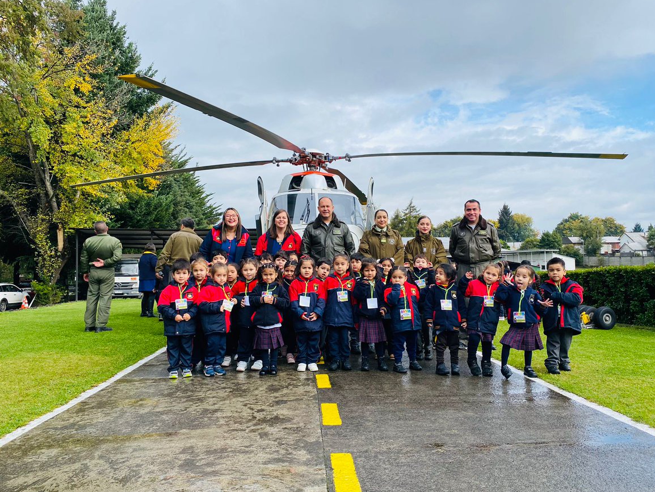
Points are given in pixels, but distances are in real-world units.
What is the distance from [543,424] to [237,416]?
2.71m

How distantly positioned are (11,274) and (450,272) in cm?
5683

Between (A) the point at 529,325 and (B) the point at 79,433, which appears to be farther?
(A) the point at 529,325

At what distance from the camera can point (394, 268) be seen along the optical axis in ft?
22.2

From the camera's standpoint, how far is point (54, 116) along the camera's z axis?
23225 millimetres

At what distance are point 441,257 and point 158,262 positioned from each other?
16.3 ft

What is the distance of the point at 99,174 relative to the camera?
2336cm

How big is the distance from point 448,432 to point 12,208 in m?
30.9

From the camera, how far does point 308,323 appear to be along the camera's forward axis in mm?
6483

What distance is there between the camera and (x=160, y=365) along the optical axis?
7.02m

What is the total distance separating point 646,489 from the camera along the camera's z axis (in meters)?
2.98

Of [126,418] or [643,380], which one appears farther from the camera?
[643,380]

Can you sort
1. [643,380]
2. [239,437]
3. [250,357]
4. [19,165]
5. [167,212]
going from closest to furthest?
[239,437], [643,380], [250,357], [19,165], [167,212]

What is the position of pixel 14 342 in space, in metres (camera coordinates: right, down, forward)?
(-5.26, 1.62, 8.36)

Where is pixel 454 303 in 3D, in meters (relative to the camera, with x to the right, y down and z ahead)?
(1.69, 0.76, 6.57)

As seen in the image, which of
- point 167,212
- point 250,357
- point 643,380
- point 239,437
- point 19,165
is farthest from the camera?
point 167,212

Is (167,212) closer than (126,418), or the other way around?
(126,418)

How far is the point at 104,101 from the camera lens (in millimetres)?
26103

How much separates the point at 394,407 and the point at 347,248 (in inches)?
139

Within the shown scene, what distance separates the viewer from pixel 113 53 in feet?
97.7

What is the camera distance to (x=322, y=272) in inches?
271

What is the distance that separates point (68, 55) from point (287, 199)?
19387 mm

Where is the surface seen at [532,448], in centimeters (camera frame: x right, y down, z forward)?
(153, 150, 367)
